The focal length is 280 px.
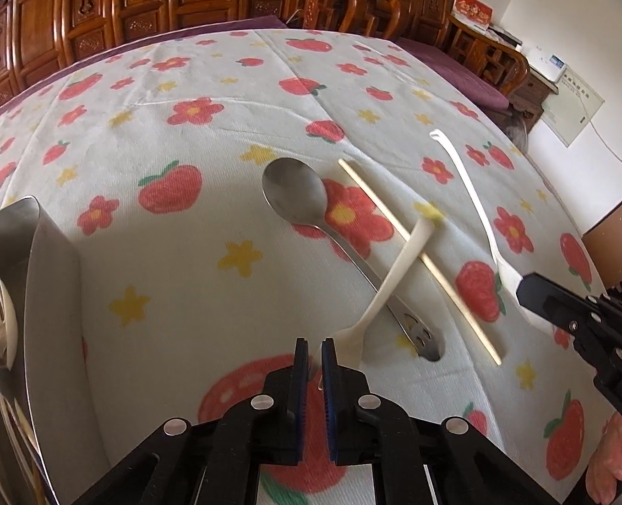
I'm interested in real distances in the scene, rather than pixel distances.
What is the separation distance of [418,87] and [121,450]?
51.5 cm

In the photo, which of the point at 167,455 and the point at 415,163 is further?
the point at 415,163

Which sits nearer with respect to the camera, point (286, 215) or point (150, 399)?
point (150, 399)

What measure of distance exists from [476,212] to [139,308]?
270 millimetres

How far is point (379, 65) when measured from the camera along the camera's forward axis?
377 mm

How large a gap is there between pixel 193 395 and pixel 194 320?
4.0 centimetres

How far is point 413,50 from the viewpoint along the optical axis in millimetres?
801

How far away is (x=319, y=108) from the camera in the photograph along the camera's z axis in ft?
0.854

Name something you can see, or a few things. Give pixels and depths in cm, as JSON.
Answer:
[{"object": "plastic fork", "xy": [387, 286], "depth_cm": 16.7}, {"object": "crossed chopstick", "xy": [442, 280], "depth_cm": 17.4}]

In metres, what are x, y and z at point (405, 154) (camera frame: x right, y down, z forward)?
(0.088, -0.093, 0.244)

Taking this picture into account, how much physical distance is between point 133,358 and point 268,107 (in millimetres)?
242

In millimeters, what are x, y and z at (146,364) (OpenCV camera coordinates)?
(-86, 56, 121)

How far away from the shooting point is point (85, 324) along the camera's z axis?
0.122 metres

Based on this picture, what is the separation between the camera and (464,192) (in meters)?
0.235

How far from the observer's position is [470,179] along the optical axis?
24.9 cm

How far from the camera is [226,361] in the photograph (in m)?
0.130

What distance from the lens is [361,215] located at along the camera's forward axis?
0.194 m

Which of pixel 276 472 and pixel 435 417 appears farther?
pixel 435 417
